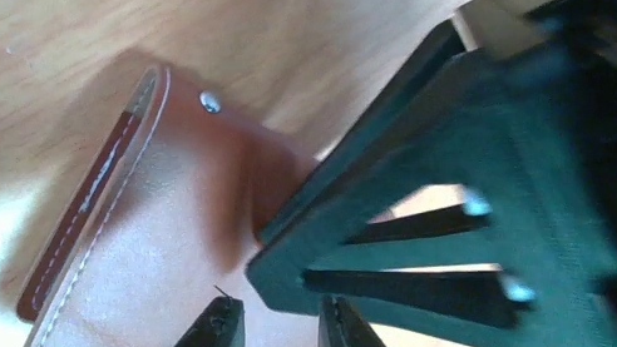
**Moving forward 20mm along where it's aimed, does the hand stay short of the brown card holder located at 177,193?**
yes

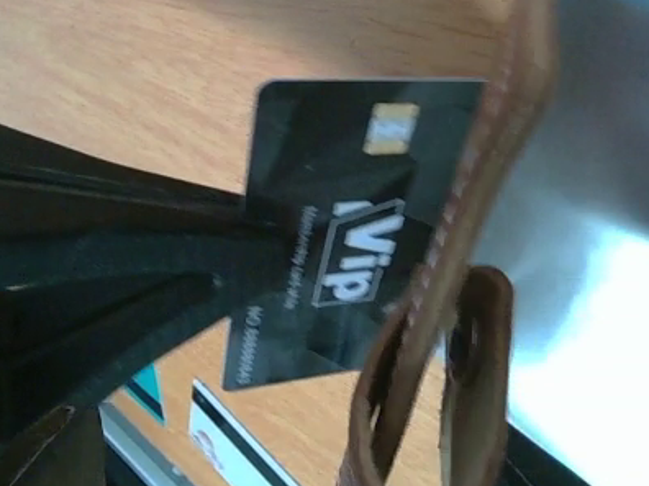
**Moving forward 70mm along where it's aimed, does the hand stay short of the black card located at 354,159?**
no

